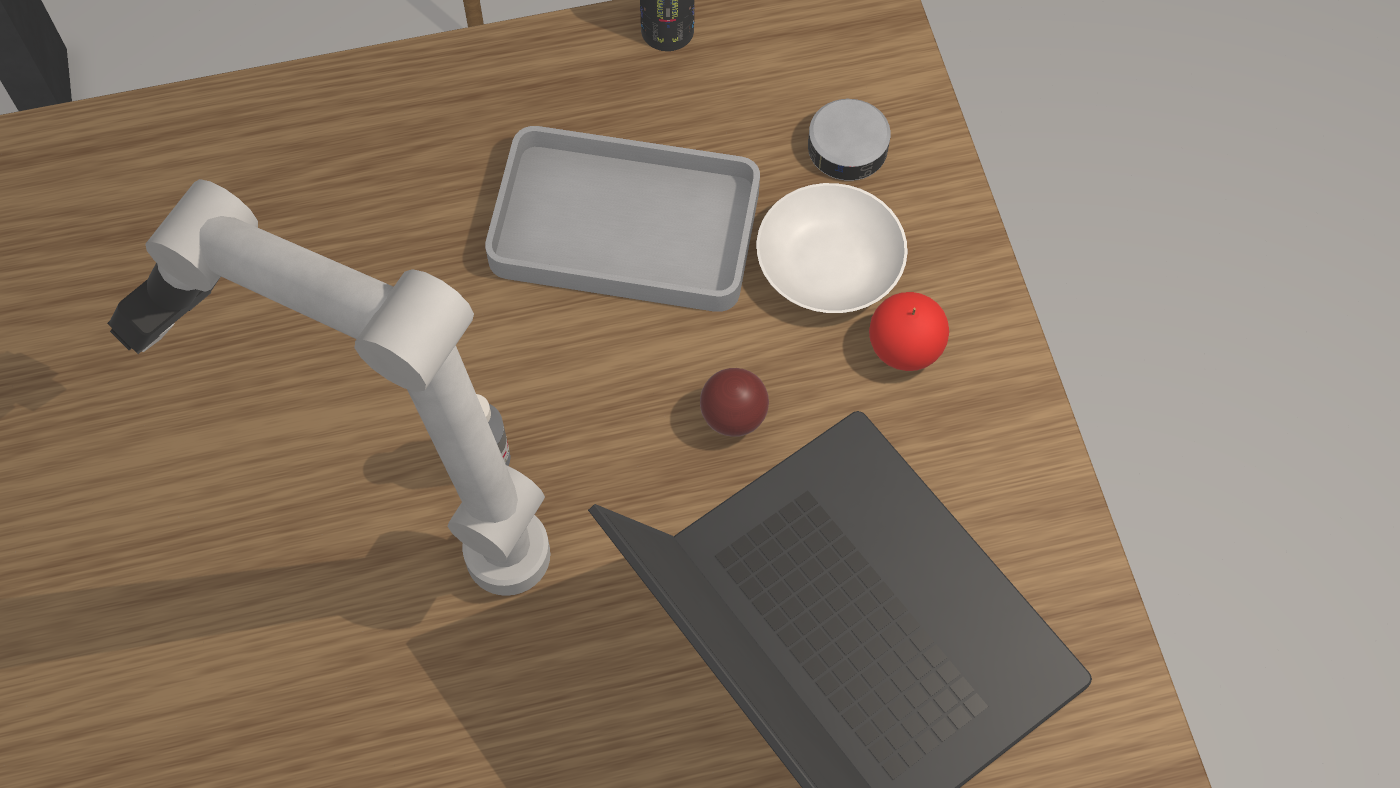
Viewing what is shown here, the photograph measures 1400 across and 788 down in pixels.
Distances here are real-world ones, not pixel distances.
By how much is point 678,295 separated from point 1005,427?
0.349 m

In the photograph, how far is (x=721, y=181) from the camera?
181.5cm

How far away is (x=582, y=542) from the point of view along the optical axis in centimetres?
164.1

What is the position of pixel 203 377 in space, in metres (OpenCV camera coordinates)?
(-0.492, -0.016, 1.715)

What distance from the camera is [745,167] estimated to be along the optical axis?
179.8 centimetres

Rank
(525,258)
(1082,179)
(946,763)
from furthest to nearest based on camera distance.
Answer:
(1082,179), (525,258), (946,763)

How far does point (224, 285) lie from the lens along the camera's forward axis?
176.1 cm

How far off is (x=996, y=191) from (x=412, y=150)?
1.370 metres

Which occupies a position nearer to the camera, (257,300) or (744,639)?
(744,639)

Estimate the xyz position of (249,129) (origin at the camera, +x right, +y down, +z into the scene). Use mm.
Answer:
(-480, -282, 1844)

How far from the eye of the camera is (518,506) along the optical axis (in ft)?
4.956

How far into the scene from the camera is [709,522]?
64.47 inches

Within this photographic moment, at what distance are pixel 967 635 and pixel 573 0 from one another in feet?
6.045

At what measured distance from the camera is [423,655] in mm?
1591

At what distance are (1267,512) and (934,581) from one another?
125.7 cm

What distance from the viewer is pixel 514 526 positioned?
150.9cm

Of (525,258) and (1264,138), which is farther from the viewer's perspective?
(1264,138)
